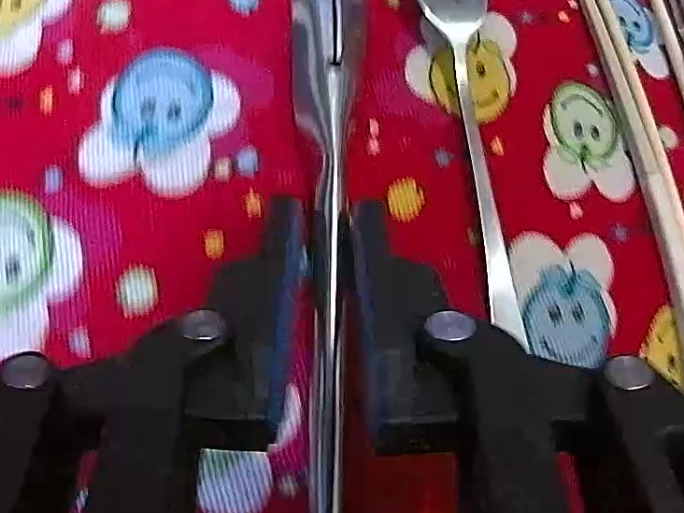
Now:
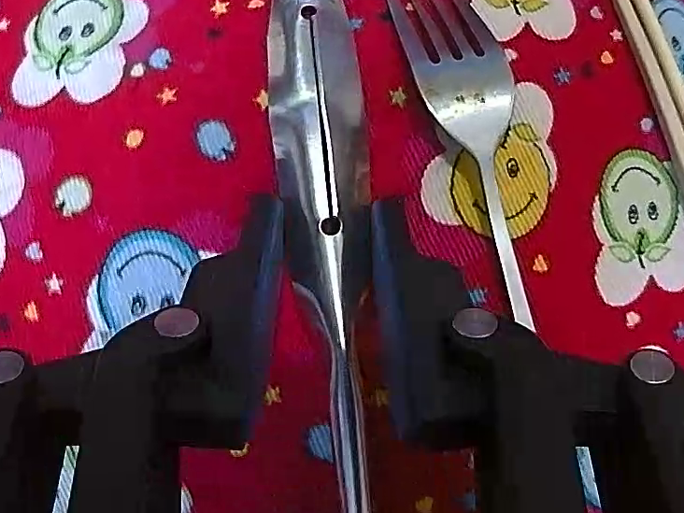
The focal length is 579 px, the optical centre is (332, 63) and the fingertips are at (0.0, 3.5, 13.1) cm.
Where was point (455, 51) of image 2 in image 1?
out of view
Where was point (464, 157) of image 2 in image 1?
[442, 52]
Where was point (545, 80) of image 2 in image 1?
[511, 16]
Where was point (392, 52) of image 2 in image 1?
out of view
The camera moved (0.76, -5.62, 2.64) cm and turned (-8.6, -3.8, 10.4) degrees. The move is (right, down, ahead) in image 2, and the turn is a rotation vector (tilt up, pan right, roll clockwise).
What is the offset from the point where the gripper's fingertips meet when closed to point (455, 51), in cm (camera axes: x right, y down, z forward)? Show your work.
Match in image 1: out of view, so can't triangulate
Depth ~ 13.6 cm
Right of the camera = (x - centre x) * depth / focal length = (455 - 332) * 13.6 / 579 = 2.9 cm
Down from the camera = (y - centre y) * depth / focal length = (51 - 63) * 13.6 / 579 = -0.3 cm
From the fingertips = (right, down, depth) - fingertips = (2.9, -0.3, 13.6) - (0.0, 3.5, 13.1) = (2.9, -3.8, 0.5) cm
Is that point where the fingertips would close? no
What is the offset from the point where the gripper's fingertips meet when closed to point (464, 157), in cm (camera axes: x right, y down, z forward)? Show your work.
Match in image 1: (442, 52)
Lens distortion: small
Without the rotation = (442, 52) rotated by (8.6, 3.8, -10.4) degrees = (472, -60)
Disparity in y = -60 - 157 = -217 px
Pixels from centre = -60 - 63 = -123 px
Depth = (focal length * move down - pixels from centre * move ahead) / disparity = (579 * (-5.62) - (-123) * 2.64) / (-217) = (-3253.98 - (-324.72)) / (-217) = -2929.26 / (-217) = 13.5 cm
Right of the camera ~ 3.2 cm
Down from the camera ~ 2.3 cm
From the fingertips = (right, down, depth) - fingertips = (3.2, 2.3, 13.5) - (0.0, 3.5, 13.1) = (3.2, -1.2, 0.4) cm
Is that point where the fingertips would close? maybe
